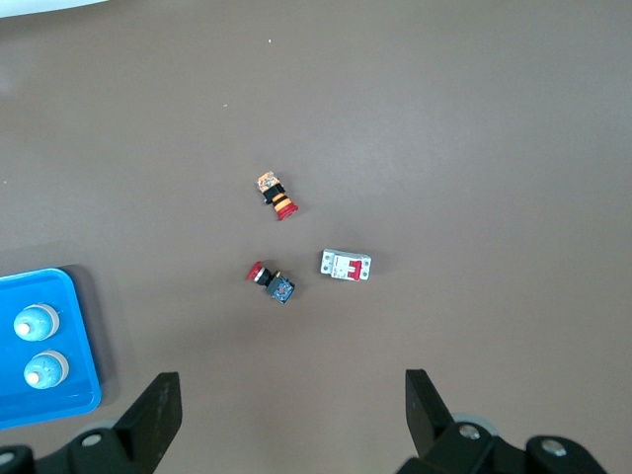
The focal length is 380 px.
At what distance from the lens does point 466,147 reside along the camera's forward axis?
2.089 feet

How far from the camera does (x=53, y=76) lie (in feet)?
2.086

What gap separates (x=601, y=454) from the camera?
0.691 m

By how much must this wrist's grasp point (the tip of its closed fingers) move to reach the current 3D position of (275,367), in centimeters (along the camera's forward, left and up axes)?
(52.1, 6.7, -17.2)

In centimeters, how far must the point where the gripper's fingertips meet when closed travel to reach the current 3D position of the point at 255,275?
48.3

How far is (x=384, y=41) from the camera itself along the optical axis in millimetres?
620

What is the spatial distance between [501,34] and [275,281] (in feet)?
1.802

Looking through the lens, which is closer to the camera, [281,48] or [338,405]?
[281,48]

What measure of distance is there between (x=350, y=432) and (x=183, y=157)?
572 mm

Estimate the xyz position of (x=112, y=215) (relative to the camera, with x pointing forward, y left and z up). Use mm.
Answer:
(660, 358, 40)

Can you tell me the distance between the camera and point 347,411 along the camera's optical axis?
0.691 m

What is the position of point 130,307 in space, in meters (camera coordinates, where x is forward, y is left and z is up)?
(0.677, 0.334, -0.123)

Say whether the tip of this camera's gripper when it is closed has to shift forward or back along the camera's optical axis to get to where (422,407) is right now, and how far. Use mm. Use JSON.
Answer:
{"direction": "back", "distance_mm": 41}

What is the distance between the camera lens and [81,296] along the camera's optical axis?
0.677 m

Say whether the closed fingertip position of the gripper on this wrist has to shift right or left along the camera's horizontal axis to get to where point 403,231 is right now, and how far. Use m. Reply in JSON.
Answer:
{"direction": "right", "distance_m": 0.156}

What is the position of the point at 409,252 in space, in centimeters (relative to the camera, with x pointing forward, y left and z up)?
(65.7, -15.7, -2.4)

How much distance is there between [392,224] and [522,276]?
245 mm

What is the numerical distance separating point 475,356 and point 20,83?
91.3cm

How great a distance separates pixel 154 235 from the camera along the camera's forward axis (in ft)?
2.173

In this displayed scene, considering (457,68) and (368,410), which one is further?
(368,410)

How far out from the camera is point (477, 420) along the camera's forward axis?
0.688 metres

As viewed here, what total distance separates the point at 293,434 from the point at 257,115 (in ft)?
1.875

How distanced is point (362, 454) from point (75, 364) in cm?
55.0

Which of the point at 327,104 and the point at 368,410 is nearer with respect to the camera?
the point at 327,104

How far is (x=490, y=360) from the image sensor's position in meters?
0.676
